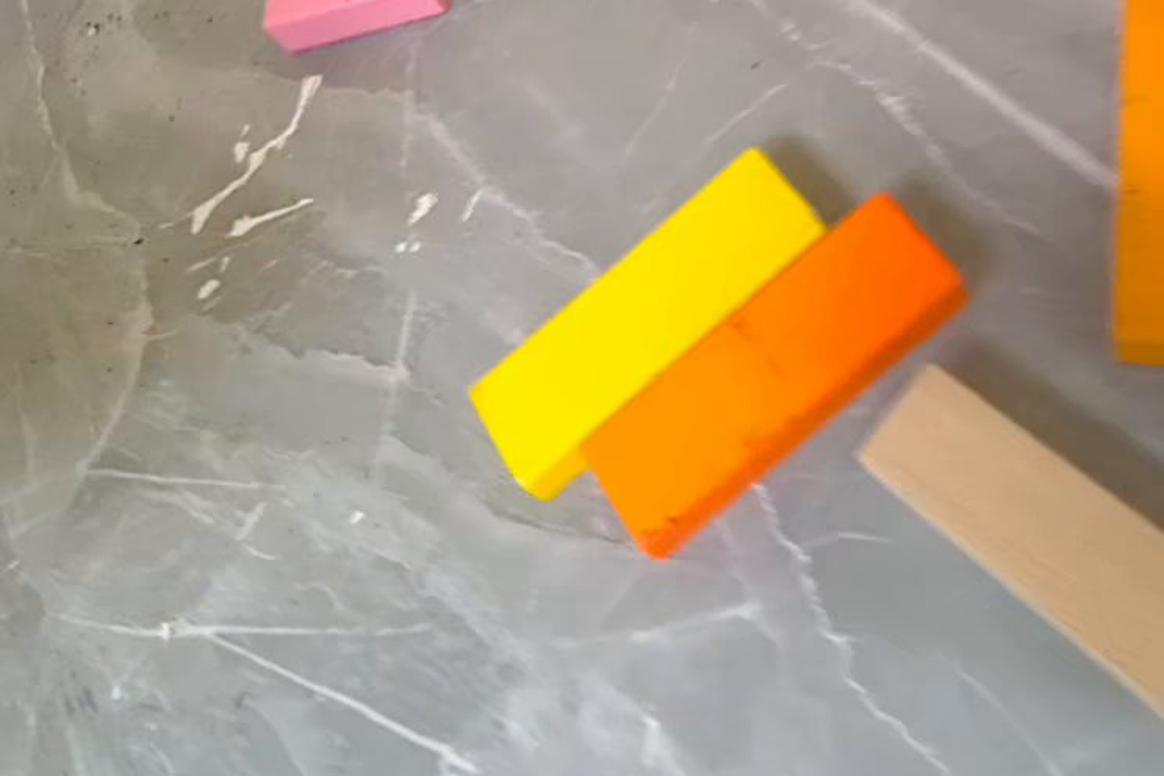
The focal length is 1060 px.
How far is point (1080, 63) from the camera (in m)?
0.26
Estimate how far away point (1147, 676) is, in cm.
18.8
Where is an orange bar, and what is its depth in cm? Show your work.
Pixel: (870, 288)
Edges: (616, 506), (928, 241)
Size in the image = √((928 − 616)² + (506 − 241)²) = 409 px
Real size ≈ 8.8 cm
Distance from the camera = focal length × real size / size in the image = 1060 × 8.8 / 409 = 22.8 cm
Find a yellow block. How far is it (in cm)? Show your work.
Pixel: (745, 222)
Edges: (501, 452), (795, 193)
Size in the image = √((795 − 501)² + (452 − 193)²) = 392 px
Real size ≈ 8.9 cm
Distance from the camera = focal length × real size / size in the image = 1060 × 8.9 / 392 = 24.1 cm
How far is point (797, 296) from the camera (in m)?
0.24
